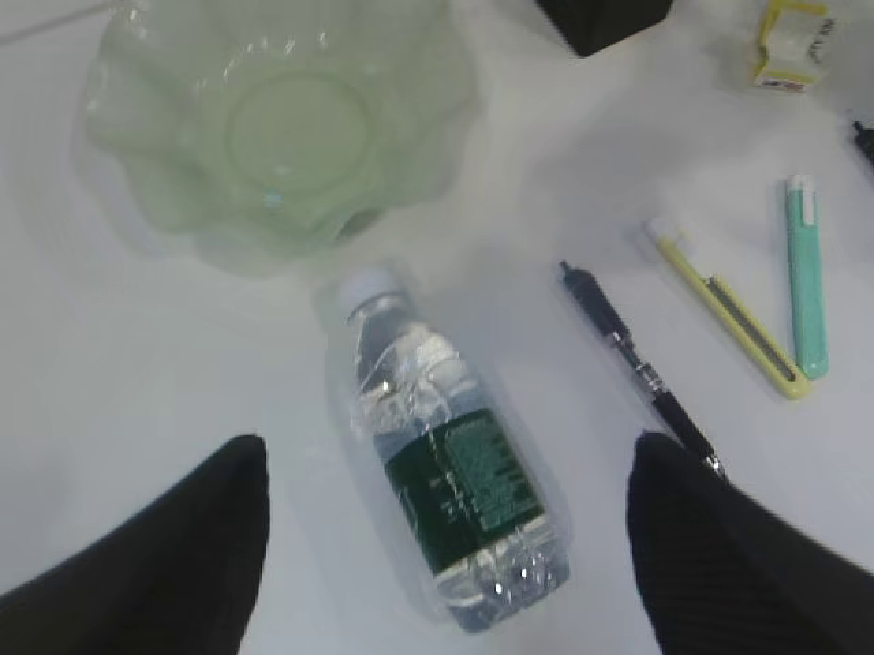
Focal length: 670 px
> Drag the dark pen at (581, 283) horizontally toward the nearest side edge of the frame. Which of its sides is at the front, left or right?
right
> In top-left-origin pixel coordinates, is the y of the dark pen at (581, 283) minus the y of the bottle at (481, 524) positive or negative?
negative
